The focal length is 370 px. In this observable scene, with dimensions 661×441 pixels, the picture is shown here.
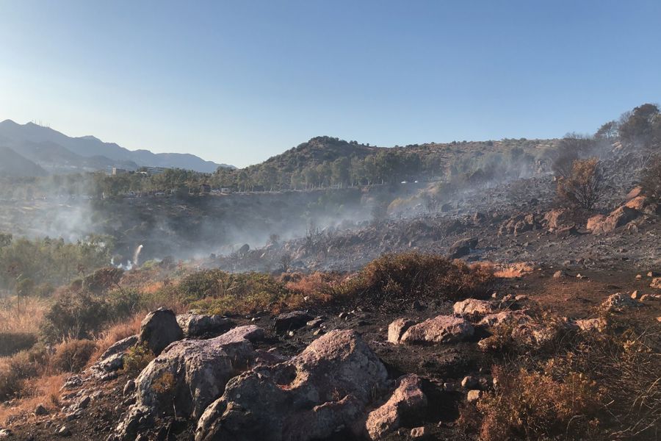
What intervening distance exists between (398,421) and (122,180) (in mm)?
56793

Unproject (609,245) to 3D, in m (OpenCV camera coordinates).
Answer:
(9.20, 0.84, 12.14)

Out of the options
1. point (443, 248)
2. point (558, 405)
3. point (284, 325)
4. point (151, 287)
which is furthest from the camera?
point (443, 248)

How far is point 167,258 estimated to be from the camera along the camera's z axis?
25.2 meters

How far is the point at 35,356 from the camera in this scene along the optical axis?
22.9 ft

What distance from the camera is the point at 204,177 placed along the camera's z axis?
7025cm

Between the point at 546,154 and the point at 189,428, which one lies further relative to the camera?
the point at 546,154

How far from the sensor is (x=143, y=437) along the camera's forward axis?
3670mm

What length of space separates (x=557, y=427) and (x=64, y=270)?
22.5 m

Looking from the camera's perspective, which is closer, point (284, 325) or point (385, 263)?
point (284, 325)

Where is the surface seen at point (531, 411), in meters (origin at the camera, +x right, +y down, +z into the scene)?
(1.65, 1.56, 3.02)

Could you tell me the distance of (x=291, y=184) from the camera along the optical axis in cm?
6750

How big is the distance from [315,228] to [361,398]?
34.0 m

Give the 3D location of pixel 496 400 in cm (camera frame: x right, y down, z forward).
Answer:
(142, 153, 314)

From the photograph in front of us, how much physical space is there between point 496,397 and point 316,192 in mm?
58140

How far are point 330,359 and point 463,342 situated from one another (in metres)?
1.77

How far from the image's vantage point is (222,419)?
3.35 metres

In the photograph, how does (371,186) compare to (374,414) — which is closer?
(374,414)

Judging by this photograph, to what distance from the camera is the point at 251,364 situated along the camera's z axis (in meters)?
4.43

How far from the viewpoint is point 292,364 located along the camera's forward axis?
4.19m

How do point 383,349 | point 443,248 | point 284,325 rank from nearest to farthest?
point 383,349 < point 284,325 < point 443,248

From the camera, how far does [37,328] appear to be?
8.95 meters

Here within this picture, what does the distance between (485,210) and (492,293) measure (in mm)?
22494
